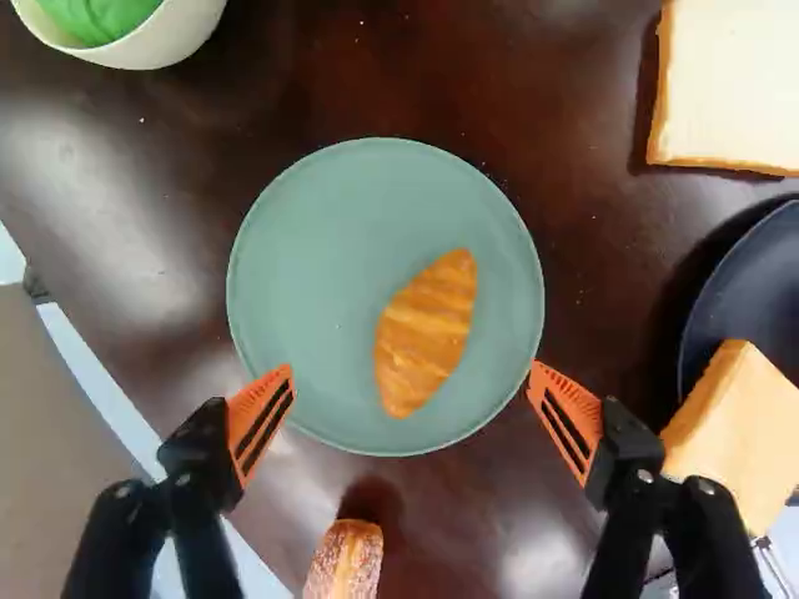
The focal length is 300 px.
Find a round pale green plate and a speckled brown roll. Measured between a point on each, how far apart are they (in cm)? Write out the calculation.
Round pale green plate: pixel (306, 301), depth ≈ 24.7 cm
Speckled brown roll: pixel (343, 564), depth ≈ 24.4 cm
Offset across the image ≈ 22.1 cm
Depth offset = 24.7 - 24.4 = 0.3 cm
Total distance = √(offset across the image² + depth offset²) = √(22.1² + 0.3²) = 22.1 cm
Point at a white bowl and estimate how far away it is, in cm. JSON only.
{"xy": [182, 36], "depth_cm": 19.9}
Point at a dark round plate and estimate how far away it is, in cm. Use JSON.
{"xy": [732, 275], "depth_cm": 21.2}
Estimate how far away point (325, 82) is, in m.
0.228
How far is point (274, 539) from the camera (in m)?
0.302
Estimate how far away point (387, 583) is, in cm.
29.7
